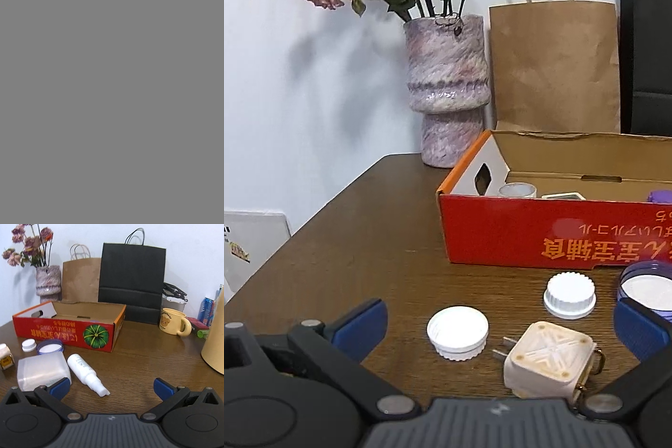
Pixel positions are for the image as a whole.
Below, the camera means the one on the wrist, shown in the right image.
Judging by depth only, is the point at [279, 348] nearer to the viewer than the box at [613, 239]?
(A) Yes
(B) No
(A)
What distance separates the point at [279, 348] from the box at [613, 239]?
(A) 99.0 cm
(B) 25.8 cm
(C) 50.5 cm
(B)
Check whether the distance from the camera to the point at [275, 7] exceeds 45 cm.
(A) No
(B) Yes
(B)
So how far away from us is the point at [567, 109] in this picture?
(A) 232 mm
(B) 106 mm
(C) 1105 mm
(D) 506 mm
(D)
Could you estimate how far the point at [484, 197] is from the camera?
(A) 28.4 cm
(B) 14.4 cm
(A)
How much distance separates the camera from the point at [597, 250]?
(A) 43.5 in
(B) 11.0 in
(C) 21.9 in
(B)
